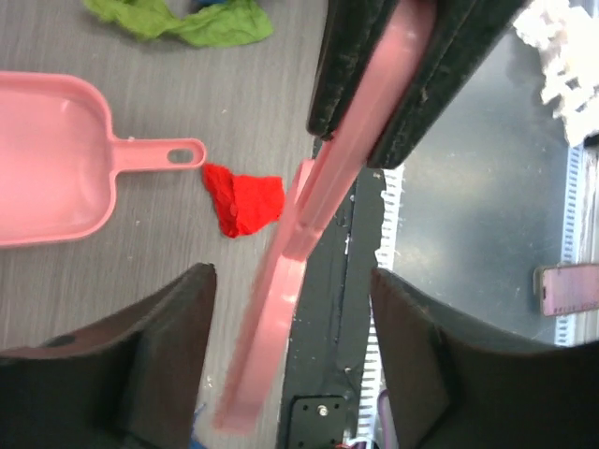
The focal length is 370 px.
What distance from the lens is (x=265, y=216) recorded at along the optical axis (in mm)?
385

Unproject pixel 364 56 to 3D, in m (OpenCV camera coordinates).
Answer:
(0.011, -0.029, 0.063)

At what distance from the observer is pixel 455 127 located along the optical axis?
0.513m

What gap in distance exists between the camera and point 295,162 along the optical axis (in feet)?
1.374

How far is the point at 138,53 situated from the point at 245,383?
35.6cm

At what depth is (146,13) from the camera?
1.115ft

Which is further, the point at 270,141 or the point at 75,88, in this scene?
the point at 270,141

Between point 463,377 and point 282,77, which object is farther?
point 282,77

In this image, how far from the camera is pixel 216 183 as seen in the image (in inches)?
14.53

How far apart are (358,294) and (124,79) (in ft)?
1.112

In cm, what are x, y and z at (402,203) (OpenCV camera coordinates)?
(13.2, -3.0, 47.3)

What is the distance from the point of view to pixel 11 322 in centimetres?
30.9

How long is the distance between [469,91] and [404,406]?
53.5 cm

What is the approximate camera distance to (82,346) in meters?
0.070

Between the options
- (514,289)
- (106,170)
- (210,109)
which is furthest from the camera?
(514,289)

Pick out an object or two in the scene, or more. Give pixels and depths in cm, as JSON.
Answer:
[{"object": "pink brush handle", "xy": [318, 201], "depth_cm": 9.6}]

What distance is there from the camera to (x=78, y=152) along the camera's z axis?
0.331m

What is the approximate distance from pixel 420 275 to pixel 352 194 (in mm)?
145
